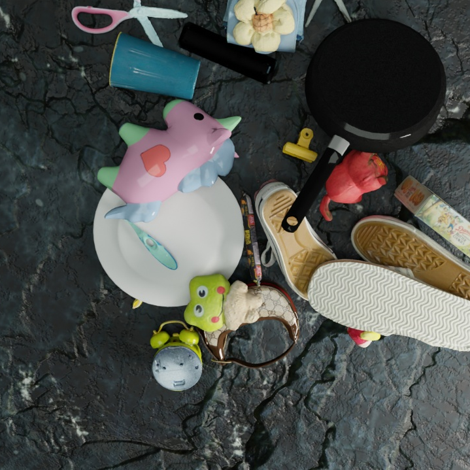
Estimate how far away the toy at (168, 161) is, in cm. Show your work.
Edges: (112, 191), (240, 116)
Physical size parallel to the image plane ~ 22.0 cm
Size in pixels = sqrt((240 - 112)**2 + (191 - 116)**2) = 148 px
Focal length ~ 600 px
Distance from the camera = focal length * physical size / size in pixels = 600 * 22.0 / 148 = 89.2 cm
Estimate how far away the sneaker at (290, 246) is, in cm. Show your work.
Edges: (269, 181), (305, 299)
Physical size parallel to the image plane ~ 19.5 cm
Size in pixels = sqrt((305 - 269)**2 + (299 - 181)**2) = 123 px
Distance from the camera = focal length * physical size / size in pixels = 600 * 19.5 / 123 = 95.1 cm
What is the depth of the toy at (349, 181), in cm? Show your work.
Edges: (319, 209), (385, 164)
Physical size parallel to the image plane ~ 12.2 cm
Size in pixels = sqrt((385 - 319)**2 + (209 - 164)**2) = 80 px
Distance from the camera = focal length * physical size / size in pixels = 600 * 12.2 / 80 = 91.5 cm
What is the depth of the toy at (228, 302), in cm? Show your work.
Edges: (188, 303), (263, 302)
Physical size parallel to the image plane ~ 11.5 cm
Size in pixels = sqrt((263 - 188)**2 + (303 - 302)**2) = 75 px
Distance from the camera = focal length * physical size / size in pixels = 600 * 11.5 / 75 = 92.0 cm
